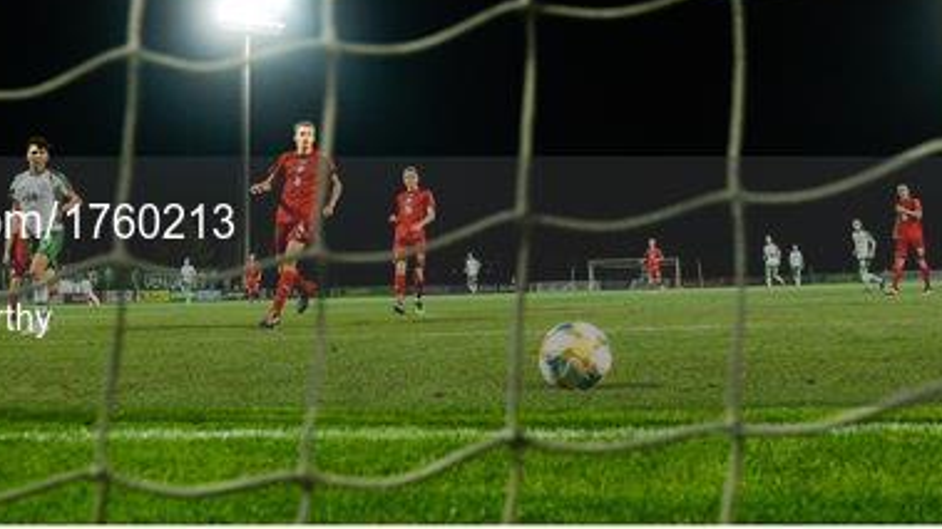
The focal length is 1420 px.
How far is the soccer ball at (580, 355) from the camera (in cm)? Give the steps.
Edge pixels: (537, 356), (613, 356)
Physical span ≈ 27.0 cm
Span in pixels = 613 − 537 = 76 px
Distance from the camera = focal length × physical span ÷ span in pixels = 1420 × 27.0 ÷ 76 = 504.5 cm
